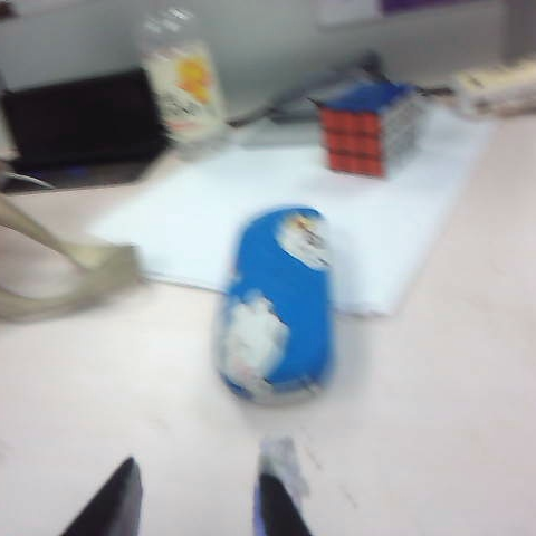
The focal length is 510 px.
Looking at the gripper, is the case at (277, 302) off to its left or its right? I'd say right.
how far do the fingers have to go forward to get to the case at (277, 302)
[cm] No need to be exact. Close to 16 cm.
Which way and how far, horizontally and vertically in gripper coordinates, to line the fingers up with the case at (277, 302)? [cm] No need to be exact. You'd move 2 cm right and 8 cm down.
